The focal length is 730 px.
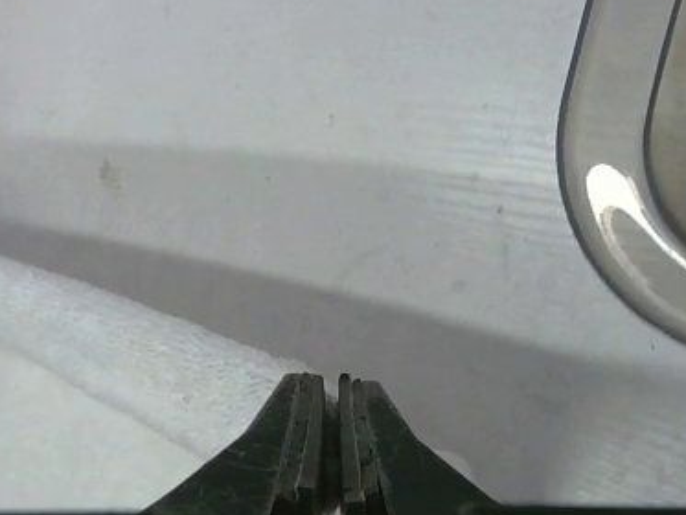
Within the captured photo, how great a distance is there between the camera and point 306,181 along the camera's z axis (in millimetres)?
297

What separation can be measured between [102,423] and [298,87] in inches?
8.08

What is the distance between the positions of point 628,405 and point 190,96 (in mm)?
228

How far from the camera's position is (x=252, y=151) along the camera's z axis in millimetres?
313

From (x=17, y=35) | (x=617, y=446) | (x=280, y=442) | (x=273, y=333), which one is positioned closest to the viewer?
(x=280, y=442)

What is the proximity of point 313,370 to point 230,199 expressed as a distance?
0.085 metres

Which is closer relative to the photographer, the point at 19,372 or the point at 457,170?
the point at 457,170

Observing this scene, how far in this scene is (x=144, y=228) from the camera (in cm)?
35.4

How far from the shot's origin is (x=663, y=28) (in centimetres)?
21.8

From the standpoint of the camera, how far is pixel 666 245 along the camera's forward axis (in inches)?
8.55

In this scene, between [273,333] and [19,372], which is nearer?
[273,333]

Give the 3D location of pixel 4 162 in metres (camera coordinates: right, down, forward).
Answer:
(-0.201, -0.056, 0.428)

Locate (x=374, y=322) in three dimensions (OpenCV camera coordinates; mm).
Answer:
(12, 25, 278)

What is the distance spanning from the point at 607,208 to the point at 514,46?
63mm

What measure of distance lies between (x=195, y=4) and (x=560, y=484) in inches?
10.01

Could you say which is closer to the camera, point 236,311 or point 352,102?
point 352,102

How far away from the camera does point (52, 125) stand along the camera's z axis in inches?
15.68

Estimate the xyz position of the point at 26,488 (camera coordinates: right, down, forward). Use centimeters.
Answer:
(-18.7, 13.7, 41.8)

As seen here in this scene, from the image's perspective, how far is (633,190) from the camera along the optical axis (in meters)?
0.223

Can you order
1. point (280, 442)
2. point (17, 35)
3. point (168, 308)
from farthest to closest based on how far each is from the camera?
point (17, 35) > point (168, 308) > point (280, 442)

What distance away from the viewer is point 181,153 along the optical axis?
0.339 meters

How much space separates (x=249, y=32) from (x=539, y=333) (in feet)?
0.582

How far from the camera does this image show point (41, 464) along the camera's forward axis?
40.8 cm
